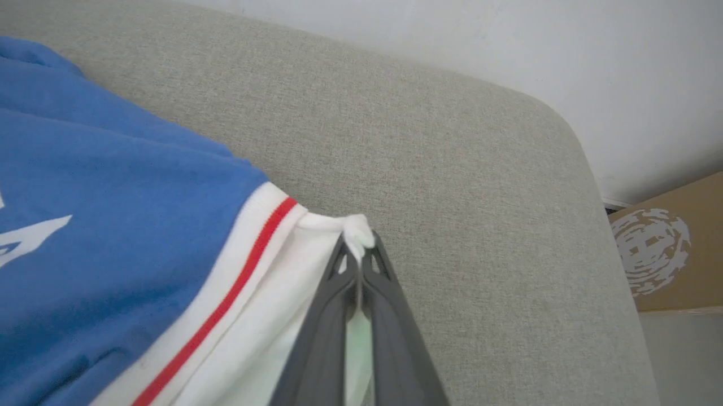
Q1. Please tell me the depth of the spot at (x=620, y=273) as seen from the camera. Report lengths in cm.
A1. About 25.7 centimetres.

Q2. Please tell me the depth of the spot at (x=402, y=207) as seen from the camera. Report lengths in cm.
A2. About 22.0 centimetres.

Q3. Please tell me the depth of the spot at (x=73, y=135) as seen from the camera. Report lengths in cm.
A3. About 13.9 centimetres.

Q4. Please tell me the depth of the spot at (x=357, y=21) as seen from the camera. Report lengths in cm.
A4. About 37.6 centimetres.

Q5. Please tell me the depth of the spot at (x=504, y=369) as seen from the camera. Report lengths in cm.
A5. About 18.4 centimetres.

